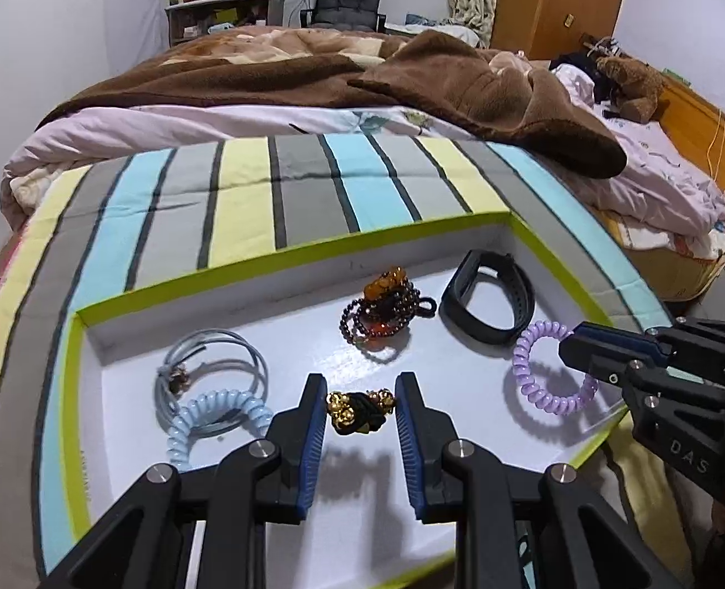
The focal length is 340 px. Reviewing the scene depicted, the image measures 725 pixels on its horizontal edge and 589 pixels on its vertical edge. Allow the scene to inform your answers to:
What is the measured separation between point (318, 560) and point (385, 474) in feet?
0.16

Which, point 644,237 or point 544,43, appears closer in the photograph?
point 644,237

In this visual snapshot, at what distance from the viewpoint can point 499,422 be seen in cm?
15.3

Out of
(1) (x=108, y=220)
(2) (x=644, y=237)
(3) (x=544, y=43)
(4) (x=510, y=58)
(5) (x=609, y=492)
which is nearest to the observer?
(5) (x=609, y=492)

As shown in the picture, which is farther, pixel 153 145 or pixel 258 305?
pixel 153 145

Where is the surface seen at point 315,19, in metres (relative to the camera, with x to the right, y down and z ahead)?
(-0.317, -1.891, 1.769)

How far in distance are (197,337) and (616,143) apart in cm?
65.4

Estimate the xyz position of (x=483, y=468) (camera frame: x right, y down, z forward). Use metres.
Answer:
(0.027, 0.039, 0.067)

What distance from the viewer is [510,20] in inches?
58.35

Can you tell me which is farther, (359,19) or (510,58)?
(359,19)

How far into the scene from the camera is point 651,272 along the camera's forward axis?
1.898 feet

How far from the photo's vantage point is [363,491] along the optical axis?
12.6 centimetres

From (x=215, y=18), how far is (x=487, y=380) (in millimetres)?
2639

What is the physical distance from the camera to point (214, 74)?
1.659ft

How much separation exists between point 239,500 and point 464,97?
25.98 inches

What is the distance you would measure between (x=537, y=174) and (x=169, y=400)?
40.4 cm

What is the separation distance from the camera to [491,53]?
2.818 feet

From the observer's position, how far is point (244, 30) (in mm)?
1083

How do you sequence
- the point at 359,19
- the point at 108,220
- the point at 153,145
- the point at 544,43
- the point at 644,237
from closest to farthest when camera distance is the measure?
the point at 108,220, the point at 153,145, the point at 644,237, the point at 544,43, the point at 359,19

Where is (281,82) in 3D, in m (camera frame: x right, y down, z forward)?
(-0.155, -0.411, 0.558)

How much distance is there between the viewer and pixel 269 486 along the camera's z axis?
0.216ft

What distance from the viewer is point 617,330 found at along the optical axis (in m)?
0.14

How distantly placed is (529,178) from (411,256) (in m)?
0.23
